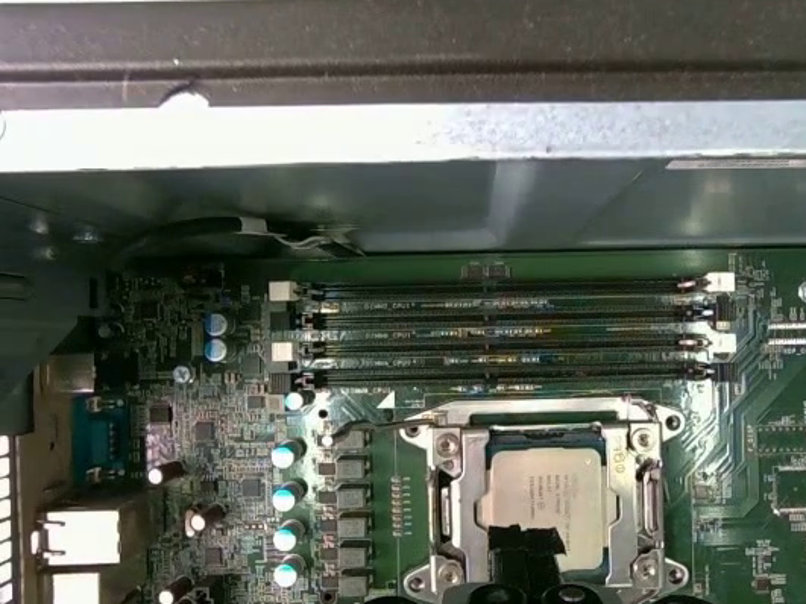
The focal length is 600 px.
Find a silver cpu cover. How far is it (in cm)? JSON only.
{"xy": [595, 489], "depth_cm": 20.9}
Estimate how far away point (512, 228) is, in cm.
17.5
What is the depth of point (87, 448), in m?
0.203
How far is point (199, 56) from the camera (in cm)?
6.7
